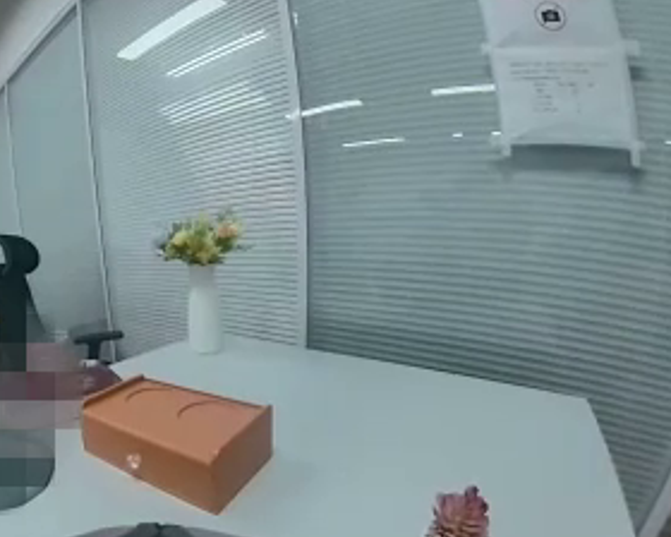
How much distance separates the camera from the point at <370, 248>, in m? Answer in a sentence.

Along the camera's viewing axis, the point at <370, 248> is 1.078 metres out.

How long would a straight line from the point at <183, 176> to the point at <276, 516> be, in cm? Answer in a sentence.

Measured in 3D, the distance from the point at <183, 176> to the point at <276, 516> is 122.9 centimetres.

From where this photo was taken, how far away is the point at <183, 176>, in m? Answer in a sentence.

From the viewpoint of this photo, the point at <183, 176> is 1.275 metres away.

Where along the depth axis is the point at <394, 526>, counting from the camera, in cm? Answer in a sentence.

From the viewpoint of this photo, the point at <394, 526> is 35.0 centimetres away.

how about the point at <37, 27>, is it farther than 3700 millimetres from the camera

no

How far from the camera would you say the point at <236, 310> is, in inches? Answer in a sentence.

From where the picture was taken, the point at <236, 310> is about 48.9 inches away.

